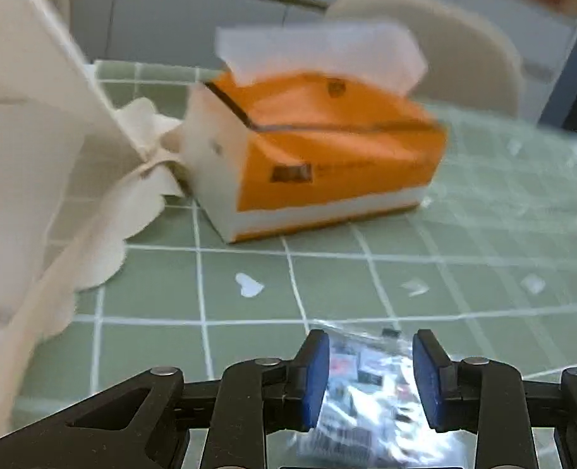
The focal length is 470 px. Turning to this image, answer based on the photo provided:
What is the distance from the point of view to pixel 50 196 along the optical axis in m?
0.27

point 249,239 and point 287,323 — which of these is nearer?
point 287,323

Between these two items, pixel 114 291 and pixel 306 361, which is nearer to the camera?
pixel 306 361

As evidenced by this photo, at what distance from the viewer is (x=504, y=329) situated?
0.27m

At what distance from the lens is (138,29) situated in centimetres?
107.5

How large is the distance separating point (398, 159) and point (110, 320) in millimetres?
205

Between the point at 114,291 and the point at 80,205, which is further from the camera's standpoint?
the point at 80,205

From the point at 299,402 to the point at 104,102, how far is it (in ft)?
0.85

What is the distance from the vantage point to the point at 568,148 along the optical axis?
1.718ft

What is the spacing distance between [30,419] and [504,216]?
1.257ft

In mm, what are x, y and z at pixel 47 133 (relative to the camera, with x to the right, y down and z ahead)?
(-173, -69, 301)

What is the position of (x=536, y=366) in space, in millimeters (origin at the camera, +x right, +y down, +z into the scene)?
(147, 81, 251)

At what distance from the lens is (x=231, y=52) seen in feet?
0.84

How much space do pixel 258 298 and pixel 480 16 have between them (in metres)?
1.24

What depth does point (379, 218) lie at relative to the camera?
337 mm

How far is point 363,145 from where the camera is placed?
0.29 meters

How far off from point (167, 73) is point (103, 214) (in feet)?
0.57

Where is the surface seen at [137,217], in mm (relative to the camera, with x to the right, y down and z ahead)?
(-90, -10, 272)

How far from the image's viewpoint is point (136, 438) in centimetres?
7.1

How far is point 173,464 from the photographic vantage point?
7.9 centimetres

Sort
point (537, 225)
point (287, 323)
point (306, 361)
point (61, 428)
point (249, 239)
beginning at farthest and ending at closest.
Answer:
point (537, 225)
point (249, 239)
point (287, 323)
point (306, 361)
point (61, 428)

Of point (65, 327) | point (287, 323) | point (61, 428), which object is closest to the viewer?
point (61, 428)

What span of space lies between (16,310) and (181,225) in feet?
0.37
